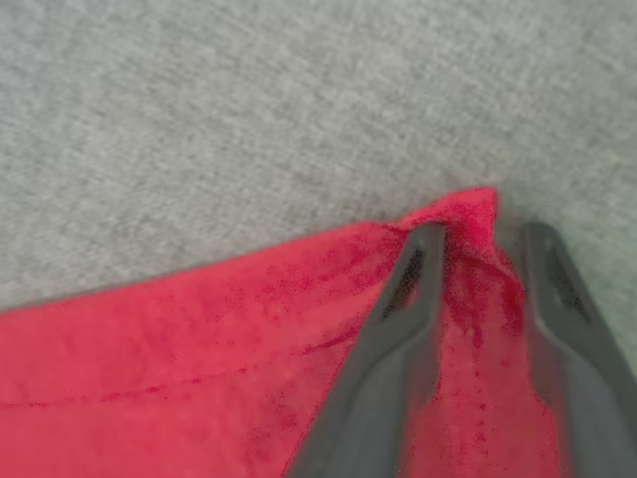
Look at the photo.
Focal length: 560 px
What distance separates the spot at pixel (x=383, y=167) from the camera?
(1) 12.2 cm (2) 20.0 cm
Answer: 1
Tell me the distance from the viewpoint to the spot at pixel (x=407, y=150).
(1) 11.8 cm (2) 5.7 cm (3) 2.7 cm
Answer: 1
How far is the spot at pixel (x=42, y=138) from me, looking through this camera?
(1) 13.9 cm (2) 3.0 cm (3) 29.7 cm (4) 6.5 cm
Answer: 1
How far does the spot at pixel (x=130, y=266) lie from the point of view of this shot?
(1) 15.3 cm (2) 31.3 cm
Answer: 1
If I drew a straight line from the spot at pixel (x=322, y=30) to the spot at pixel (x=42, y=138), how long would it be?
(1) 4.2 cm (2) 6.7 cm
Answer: 2
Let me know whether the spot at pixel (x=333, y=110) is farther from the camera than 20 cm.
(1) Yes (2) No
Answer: 2
